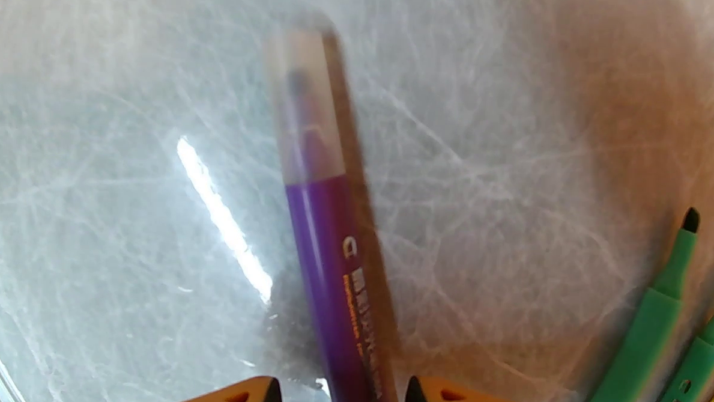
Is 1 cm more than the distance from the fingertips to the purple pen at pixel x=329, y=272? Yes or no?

no

